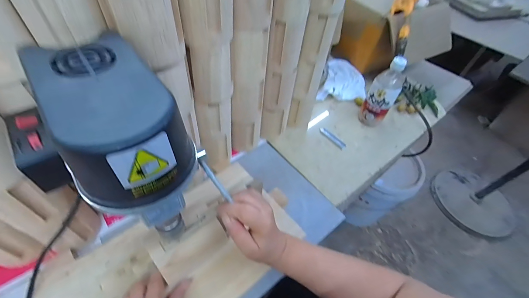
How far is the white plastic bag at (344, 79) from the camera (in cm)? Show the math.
Edge pixels: (317, 94), (365, 94)
Actual size ≈ 15.3 cm
Size in the image = 365 − 317 = 48 px
Focal length ≈ 250 px
Depth = focal length × actual size ÷ size in the image = 250 × 15.3 ÷ 48 = 79.7 cm
